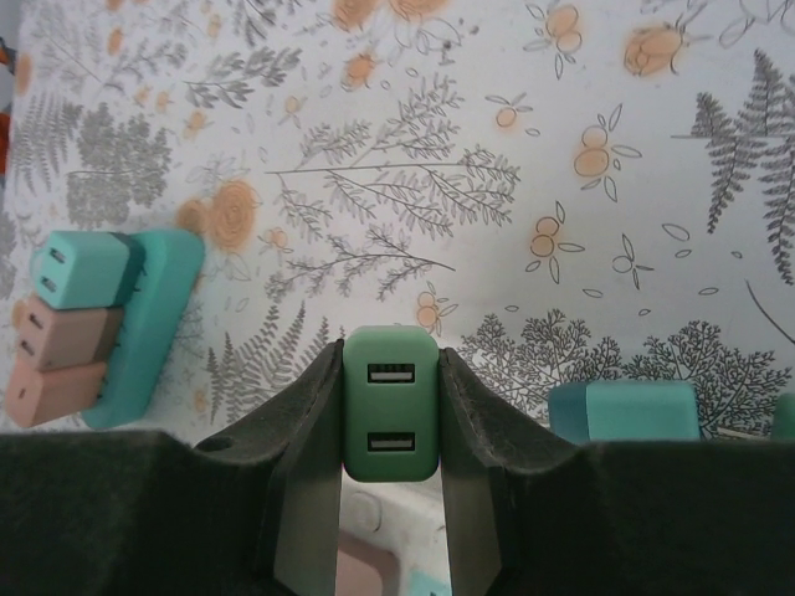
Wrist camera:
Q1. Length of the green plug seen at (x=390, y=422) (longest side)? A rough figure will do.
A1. Around 4 centimeters

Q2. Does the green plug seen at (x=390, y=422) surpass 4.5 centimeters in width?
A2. No

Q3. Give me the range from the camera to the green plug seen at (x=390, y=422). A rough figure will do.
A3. Around 12 centimeters

